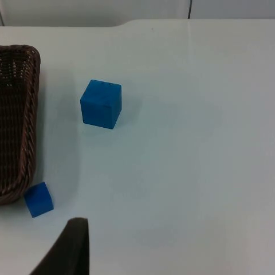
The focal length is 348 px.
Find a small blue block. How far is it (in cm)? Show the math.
Position in the image: (39, 199)
Endpoints: (32, 186), (44, 213)
Span in the image = √((44 - 32)² + (213 - 186)²) = 30 px
True span ≈ 3.7 cm
Depth = focal length × true span / span in the image = 348 × 3.7 / 30 = 42.9 cm
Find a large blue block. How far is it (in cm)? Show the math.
Position in the image: (101, 104)
Endpoints: (96, 126), (105, 82)
Span in the image = √((105 - 96)² + (126 - 82)²) = 45 px
True span ≈ 6.7 cm
Depth = focal length × true span / span in the image = 348 × 6.7 / 45 = 51.8 cm
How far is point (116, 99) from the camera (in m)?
0.51
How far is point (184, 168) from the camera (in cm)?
47.5
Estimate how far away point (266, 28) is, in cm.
68.6
